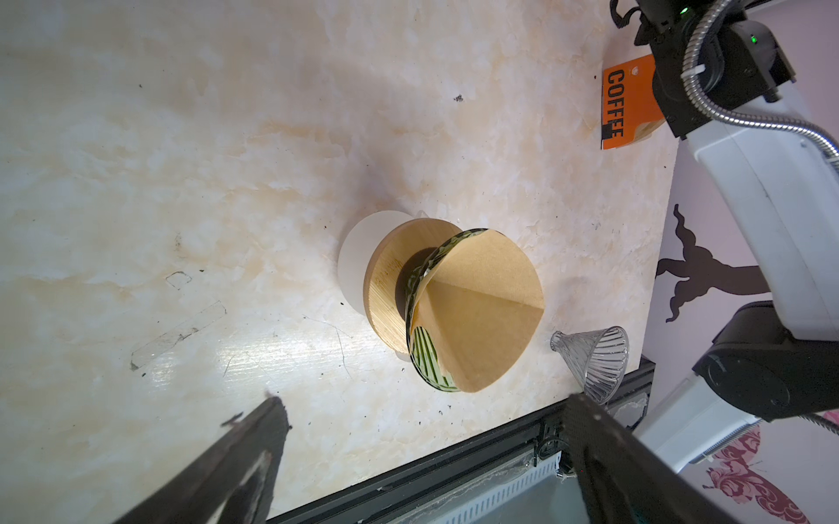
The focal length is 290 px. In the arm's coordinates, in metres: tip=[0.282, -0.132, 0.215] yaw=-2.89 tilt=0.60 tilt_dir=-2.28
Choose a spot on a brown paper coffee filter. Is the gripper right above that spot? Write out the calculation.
Brown paper coffee filter: pixel (479, 310)
Spot straight below the gripper: (310, 281)
Gap right in the image ≈ 0.096 m
Gap up in the image ≈ -0.007 m
Image right, in the arm's axes = (cos(yaw), sin(yaw)) = (cos(-2.89), sin(-2.89)) = (-0.969, -0.249)
Image up, in the arm's axes = (-sin(yaw), cos(yaw)) = (0.249, -0.969)
Move = gap right × image right + gap up × image up = 0.096 × (-0.969, -0.249) + (-0.007) × (0.249, -0.969) = (-0.095, -0.017) m
New position = tip + move = (0.282, -0.132) + (-0.095, -0.017) = (0.187, -0.149) m
Length of the move = √((-0.095)² + (-0.017)²) = 0.097 m
Lined up (within 0.02 m)? 0.097 ≥ 0.02, so no
